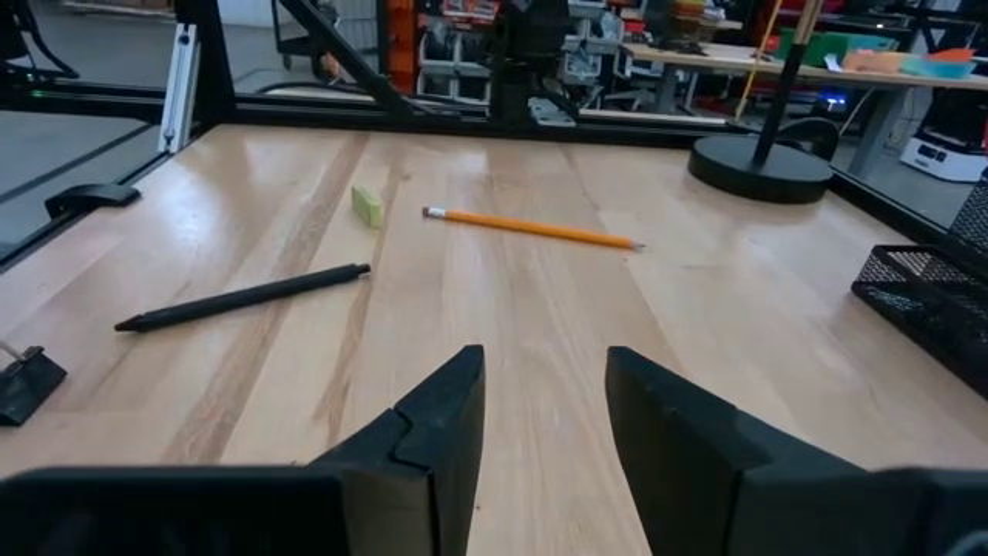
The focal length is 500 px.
With a horizontal ruler's zero at the left edge of the photo, which has the smaller reading, the small black binder clip near (33, 376) or the black pen near (196, 309)? -> the small black binder clip
Which half of the photo could be discarded by mistake without losing the black pen near (196, 309), right or left? -> right
If the small black binder clip near (33, 376) is towed to the left on screen, is it being pulled toward the orange pencil near (513, 224)? -> no
If someone wrongly assumed the small black binder clip near (33, 376) and the orange pencil near (513, 224) were equally far from the camera, would they underestimate or overestimate how big the orange pencil near (513, 224) is compared with the small black binder clip near (33, 376)? -> underestimate
To stretch a string straight from the camera to one object, which needs the shorter string, the black pen near (196, 309) or the orange pencil near (513, 224)? -> the black pen
